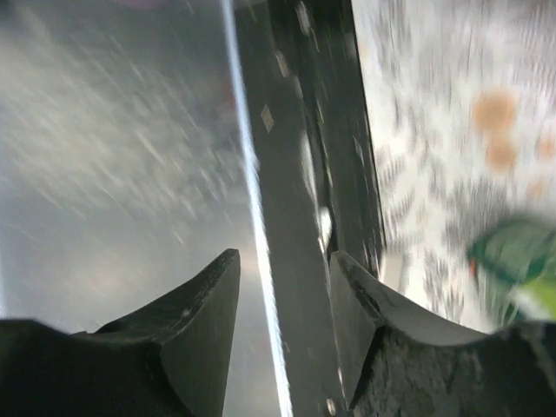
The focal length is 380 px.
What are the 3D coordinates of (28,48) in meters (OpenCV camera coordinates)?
(-0.295, -0.189, 0.448)

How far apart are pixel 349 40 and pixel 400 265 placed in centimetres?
22.8

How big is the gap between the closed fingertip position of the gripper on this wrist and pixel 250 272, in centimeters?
25.1

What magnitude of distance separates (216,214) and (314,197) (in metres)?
0.106

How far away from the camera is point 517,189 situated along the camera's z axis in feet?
1.124

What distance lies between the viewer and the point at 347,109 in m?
0.373

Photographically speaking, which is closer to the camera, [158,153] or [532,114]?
[532,114]

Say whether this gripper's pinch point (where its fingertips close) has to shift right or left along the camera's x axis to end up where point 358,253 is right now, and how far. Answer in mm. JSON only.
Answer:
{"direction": "right", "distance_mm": 77}

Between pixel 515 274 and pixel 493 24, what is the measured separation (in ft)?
0.779

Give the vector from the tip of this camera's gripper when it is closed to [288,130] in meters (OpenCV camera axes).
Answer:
(0.008, -0.099, 0.234)

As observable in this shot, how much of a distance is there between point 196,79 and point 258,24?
8.6 cm

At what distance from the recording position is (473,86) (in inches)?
13.76

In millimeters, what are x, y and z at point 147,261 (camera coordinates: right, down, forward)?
(-145, 58, 419)

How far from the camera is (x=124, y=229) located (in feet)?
1.391

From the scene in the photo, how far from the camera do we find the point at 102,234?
430mm

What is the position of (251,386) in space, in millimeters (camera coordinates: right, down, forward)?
(-28, 188, 394)

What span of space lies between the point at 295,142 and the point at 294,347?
0.687 ft

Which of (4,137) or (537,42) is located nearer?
(537,42)

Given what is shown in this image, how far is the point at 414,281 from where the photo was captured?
0.362m

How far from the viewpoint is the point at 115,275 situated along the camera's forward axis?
0.427 meters

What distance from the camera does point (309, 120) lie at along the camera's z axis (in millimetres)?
380

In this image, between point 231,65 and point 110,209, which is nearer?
point 231,65

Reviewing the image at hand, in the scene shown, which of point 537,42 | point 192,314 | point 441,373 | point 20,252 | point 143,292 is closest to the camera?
point 441,373

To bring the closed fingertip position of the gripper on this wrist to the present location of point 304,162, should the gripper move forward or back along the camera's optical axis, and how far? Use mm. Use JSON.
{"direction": "forward", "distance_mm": 230}

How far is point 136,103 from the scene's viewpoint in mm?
419

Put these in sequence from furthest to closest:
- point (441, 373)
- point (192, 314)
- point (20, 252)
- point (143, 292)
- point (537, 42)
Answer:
point (20, 252) > point (143, 292) > point (537, 42) > point (192, 314) > point (441, 373)

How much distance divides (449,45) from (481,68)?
0.121 feet
